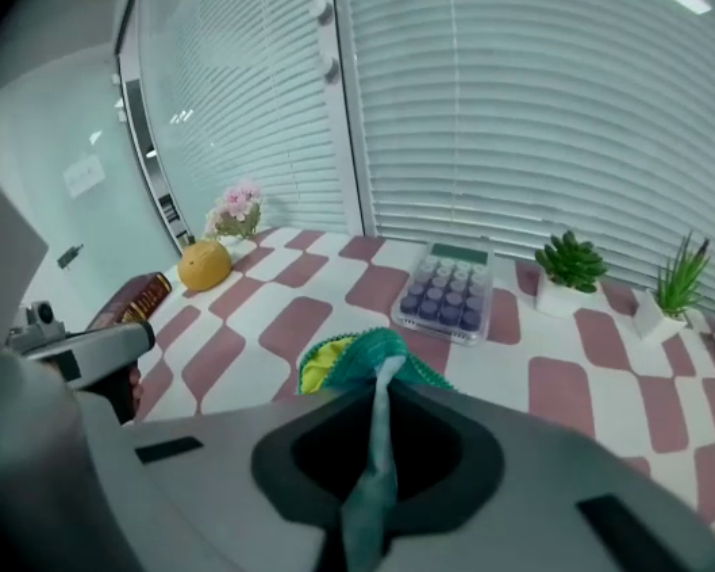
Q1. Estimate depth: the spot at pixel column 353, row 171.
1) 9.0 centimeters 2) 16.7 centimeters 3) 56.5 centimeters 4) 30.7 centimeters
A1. 4

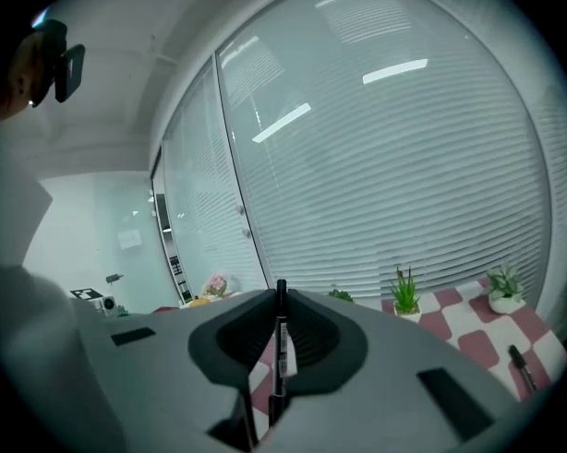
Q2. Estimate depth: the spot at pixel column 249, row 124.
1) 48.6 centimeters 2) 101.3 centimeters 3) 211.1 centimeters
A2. 1

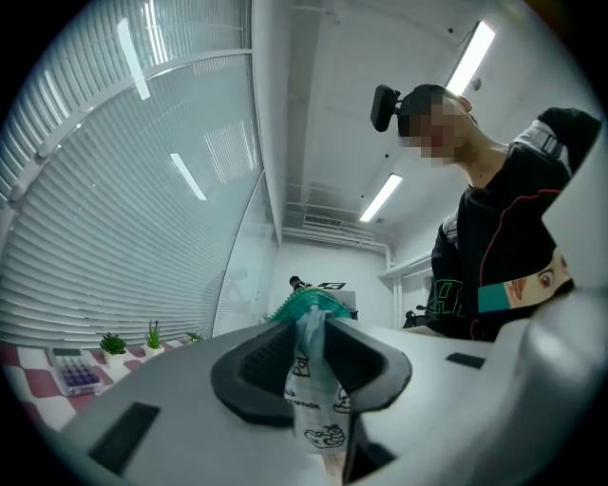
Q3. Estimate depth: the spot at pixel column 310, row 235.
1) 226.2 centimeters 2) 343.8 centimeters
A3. 2

